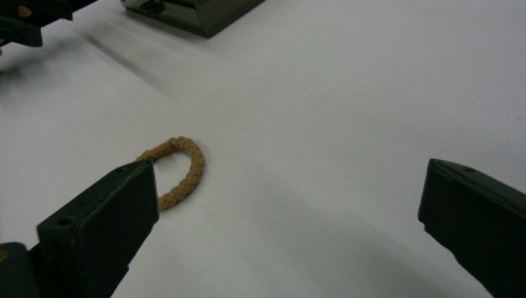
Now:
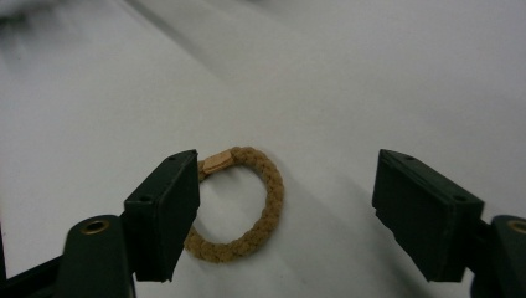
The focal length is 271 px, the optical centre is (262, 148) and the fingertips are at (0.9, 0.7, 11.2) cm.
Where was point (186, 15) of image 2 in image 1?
[147, 57]
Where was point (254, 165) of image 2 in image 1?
[184, 148]
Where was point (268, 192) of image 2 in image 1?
[191, 162]
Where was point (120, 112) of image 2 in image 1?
[93, 129]
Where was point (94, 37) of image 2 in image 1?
[75, 79]
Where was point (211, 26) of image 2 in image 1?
[165, 63]
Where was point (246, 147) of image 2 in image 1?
[179, 136]
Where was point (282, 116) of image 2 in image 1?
[208, 116]
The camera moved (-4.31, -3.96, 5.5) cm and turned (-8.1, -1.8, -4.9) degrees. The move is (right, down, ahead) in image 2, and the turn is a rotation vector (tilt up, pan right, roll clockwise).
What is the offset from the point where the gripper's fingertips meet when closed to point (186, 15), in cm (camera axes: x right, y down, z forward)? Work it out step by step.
Match in image 1: (147, 57)
Lens distortion: small
With the camera's turn undone = (147, 57) rotated by (8.1, 1.8, 4.9) degrees = (160, 4)
Shift in x = 160 - 186 = -26 px
Pixels from centre = 160 - 262 = -102 px
Depth = (focal length * move right - pixels from centre * move ahead) / shift = (271 * (-4.31) - (-102) * 5.5) / (-26) = (-1168.01 - (-561)) / (-26) = -607.01 / (-26) = 23.3 cm
Right of the camera = (x - centre x) * depth / focal length = (186 - 262) * 23.3 / 271 = -6.5 cm
Down from the camera = (y - centre y) * depth / focal length = (15 - 148) * 23.3 / 271 = -11.4 cm
From the fingertips = (right, down, depth) - fingertips = (-6.5, -11.4, 23.3) - (0.9, 0.7, 11.2) = (-7.4, -12.1, 12.1) cm
Would the fingertips close on that exact spot? no
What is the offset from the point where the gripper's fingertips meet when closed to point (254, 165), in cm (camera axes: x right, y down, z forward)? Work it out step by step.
Match in image 1: (184, 148)
Lens distortion: small
With the camera's turn undone = (184, 148) rotated by (8.1, 1.8, 4.9) degrees = (194, 103)
Shift in y = 103 - 165 = -62 px
Pixels from centre = 103 - 148 = -45 px
Depth = (focal length * move down - pixels from centre * move ahead) / shift = (271 * (-3.96) - (-45) * 5.5) / (-62) = (-1073.16 - (-247.5)) / (-62) = -825.66 / (-62) = 13.3 cm
Right of the camera = (x - centre x) * depth / focal length = (254 - 262) * 13.3 / 271 = -0.4 cm
Down from the camera = (y - centre y) * depth / focal length = (165 - 148) * 13.3 / 271 = 0.8 cm
From the fingertips = (right, down, depth) - fingertips = (-0.4, 0.8, 13.3) - (0.9, 0.7, 11.2) = (-1.3, 0.1, 2.1) cm
Would the fingertips close on that exact spot? no
